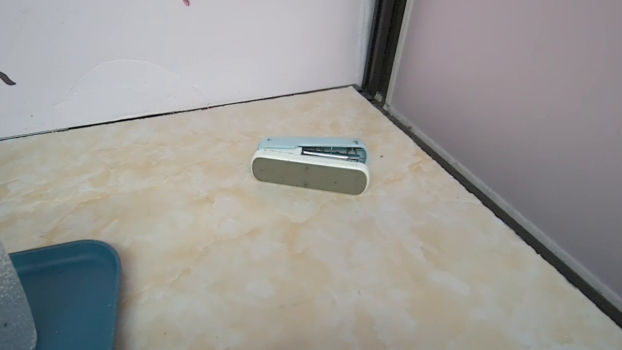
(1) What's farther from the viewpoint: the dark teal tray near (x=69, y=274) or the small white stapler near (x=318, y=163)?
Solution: small white stapler
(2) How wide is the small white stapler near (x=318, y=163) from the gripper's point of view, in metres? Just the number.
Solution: 0.048
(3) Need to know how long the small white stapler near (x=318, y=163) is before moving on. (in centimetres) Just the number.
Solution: 10.4
